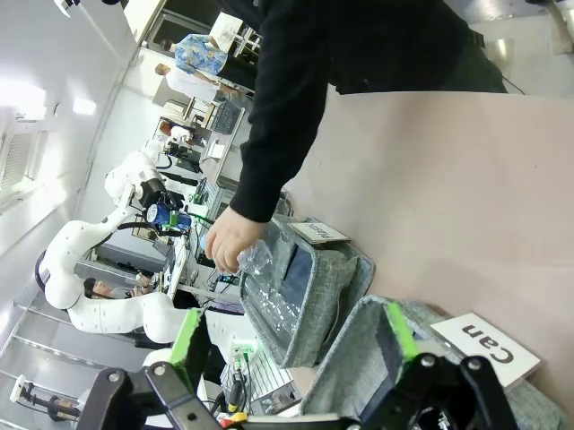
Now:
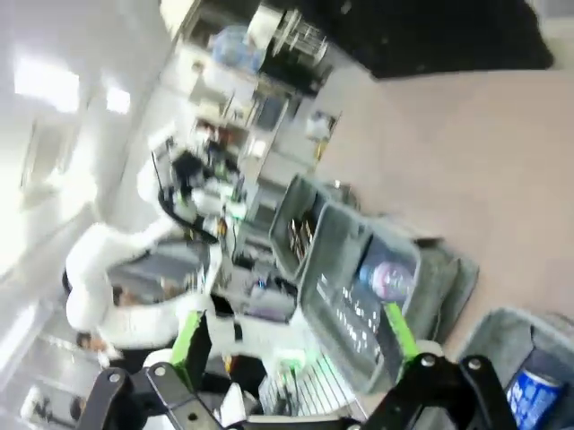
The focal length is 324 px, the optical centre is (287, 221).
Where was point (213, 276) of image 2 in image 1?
[178, 273]
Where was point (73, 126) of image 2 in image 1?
[42, 132]
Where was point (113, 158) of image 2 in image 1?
[80, 160]
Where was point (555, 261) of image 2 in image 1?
[431, 260]
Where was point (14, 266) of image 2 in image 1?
out of view
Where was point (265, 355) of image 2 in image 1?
[222, 342]
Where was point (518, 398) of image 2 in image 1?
hidden
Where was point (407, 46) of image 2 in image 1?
[331, 70]
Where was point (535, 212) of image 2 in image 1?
[419, 219]
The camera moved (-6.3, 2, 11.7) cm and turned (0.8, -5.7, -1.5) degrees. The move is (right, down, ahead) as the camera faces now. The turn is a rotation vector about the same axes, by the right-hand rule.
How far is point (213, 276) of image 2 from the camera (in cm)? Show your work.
Same point in image 1: (178, 273)
Lens distortion: small
With the camera's turn undone = (178, 273) rotated by (-0.8, 5.7, 1.5) degrees = (211, 274)
Shift in x = 211 - 213 = -2 px, too small to triangulate
Depth by eye ~ 260.7 cm
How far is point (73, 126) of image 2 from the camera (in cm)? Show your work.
Same point in image 1: (42, 132)
Lens distortion: too large to triangulate
Depth by eye ~ 302.0 cm
